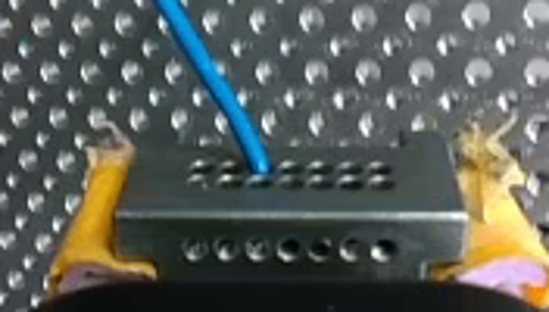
[request] camera to the spot at (20,166) longer than camera to the spot at (531,29)?
[reply] yes
[request] Measured from the camera, is the spot at (29,113) farther than the spot at (547,198)?
[reply] yes
[request] Between the spot at (363,117) and the spot at (531,29), how far is it? No need to be exact. Reply in plain English.
[reply] Around 73 millimeters.
